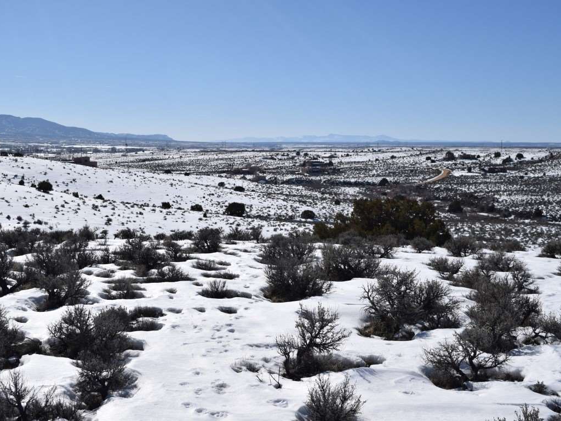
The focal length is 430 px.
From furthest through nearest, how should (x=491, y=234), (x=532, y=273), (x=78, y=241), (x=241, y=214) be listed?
(x=241, y=214)
(x=491, y=234)
(x=78, y=241)
(x=532, y=273)

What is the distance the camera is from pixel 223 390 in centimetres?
469

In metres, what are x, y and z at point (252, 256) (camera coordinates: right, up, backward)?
(-0.81, -1.32, -12.35)

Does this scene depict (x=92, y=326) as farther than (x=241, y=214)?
No

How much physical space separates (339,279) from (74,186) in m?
34.5

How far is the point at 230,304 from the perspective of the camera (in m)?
7.67

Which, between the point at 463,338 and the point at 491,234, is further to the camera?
the point at 491,234

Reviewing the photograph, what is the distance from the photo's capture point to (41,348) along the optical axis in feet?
18.9

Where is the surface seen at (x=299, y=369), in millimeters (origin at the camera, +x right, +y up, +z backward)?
(240, -1957, -5263)

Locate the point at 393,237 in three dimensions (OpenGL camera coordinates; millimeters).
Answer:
(4025, -965, -15134)

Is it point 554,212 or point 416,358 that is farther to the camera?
point 554,212

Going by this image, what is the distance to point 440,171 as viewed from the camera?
2911 inches

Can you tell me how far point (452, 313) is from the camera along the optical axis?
6.82 meters

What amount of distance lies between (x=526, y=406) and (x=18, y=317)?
22.7ft

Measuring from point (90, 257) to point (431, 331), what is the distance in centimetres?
831

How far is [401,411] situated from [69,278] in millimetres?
6000

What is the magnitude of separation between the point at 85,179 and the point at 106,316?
3888cm

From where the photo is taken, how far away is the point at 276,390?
4.70m

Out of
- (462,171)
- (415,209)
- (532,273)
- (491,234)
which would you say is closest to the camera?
(532,273)

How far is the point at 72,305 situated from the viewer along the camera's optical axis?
24.0ft

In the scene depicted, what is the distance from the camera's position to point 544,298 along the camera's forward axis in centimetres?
794

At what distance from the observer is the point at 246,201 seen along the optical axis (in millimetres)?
38569

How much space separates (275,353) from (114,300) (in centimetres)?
358
